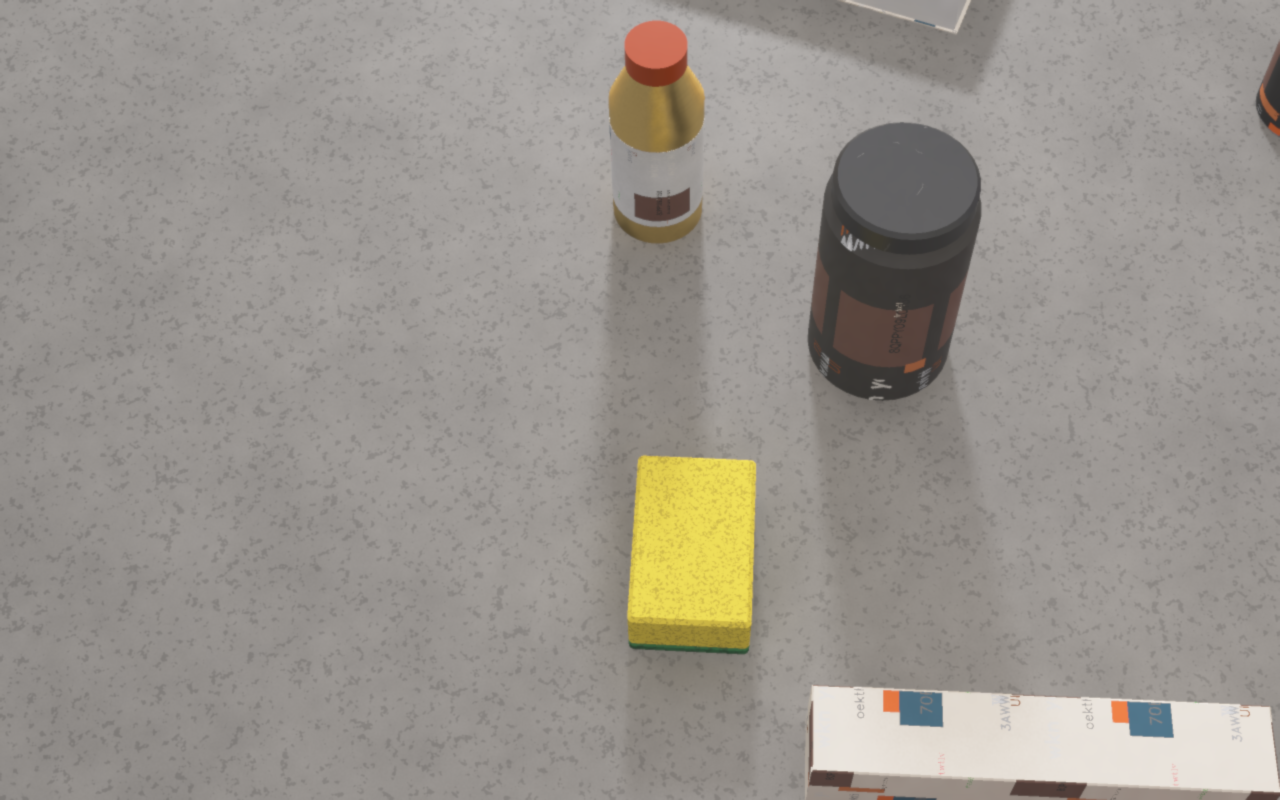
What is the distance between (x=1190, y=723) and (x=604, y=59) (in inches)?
19.11

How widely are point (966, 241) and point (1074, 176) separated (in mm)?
196

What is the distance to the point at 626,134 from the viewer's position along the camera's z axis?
0.886 m

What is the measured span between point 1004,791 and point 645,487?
0.210m

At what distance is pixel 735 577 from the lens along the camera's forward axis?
2.687ft

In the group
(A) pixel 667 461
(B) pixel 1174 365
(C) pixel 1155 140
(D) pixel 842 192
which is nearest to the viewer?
(D) pixel 842 192

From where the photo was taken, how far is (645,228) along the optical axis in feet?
3.101

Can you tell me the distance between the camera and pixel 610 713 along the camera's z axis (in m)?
0.822

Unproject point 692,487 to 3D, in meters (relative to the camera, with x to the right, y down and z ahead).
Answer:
(0.024, 0.041, 0.843)

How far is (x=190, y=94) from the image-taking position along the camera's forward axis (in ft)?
3.322

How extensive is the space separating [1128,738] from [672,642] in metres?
0.203

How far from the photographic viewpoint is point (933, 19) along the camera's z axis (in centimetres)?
102.6

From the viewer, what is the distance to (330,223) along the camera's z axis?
965 mm

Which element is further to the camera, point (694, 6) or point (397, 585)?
point (694, 6)

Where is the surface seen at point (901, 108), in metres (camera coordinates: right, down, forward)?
(0.144, -0.160, 1.000)

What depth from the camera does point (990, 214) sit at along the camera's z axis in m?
0.962

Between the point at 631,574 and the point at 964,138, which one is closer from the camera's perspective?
the point at 631,574
